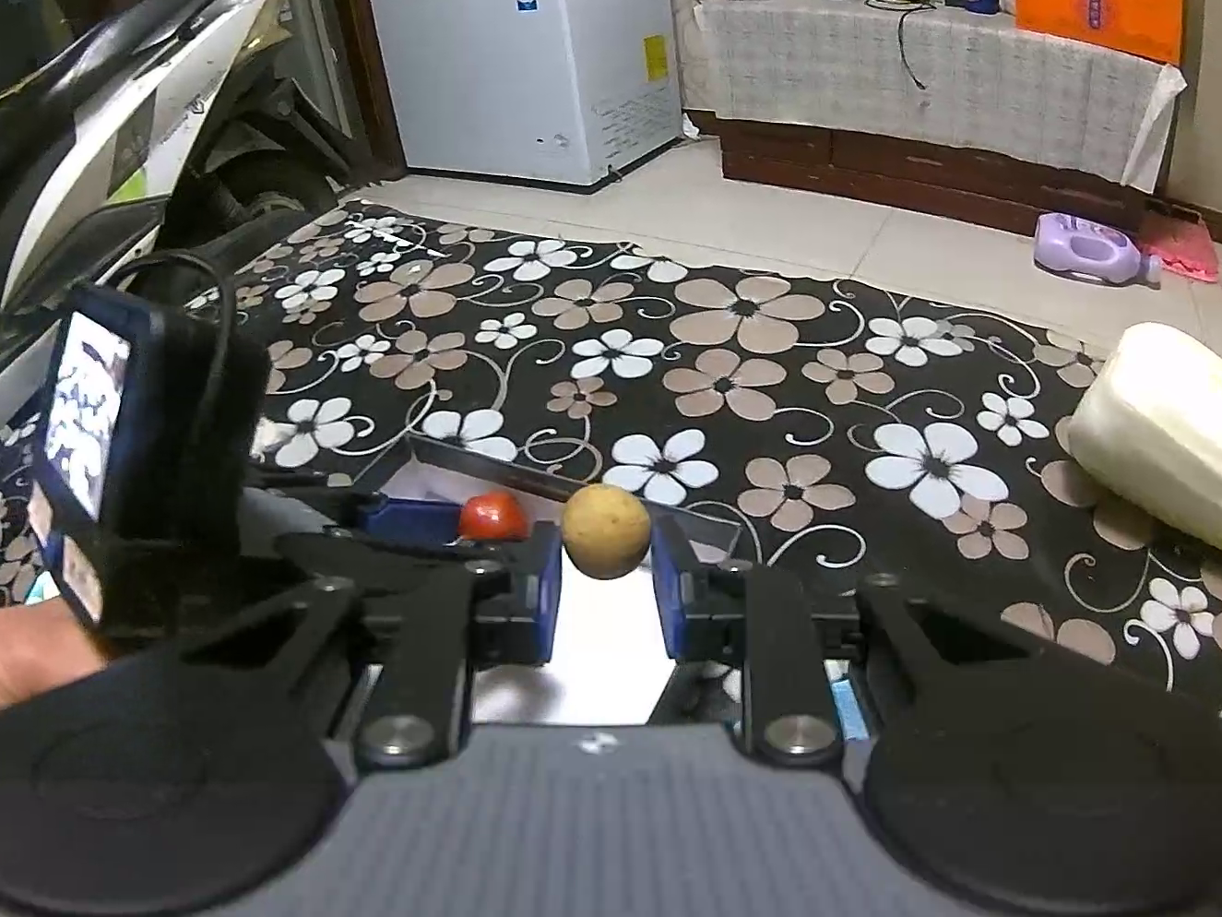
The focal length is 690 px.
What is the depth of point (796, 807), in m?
0.046
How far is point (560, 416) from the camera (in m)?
0.400
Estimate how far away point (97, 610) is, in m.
0.115
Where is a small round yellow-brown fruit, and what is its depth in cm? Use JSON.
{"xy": [602, 525], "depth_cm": 14.4}
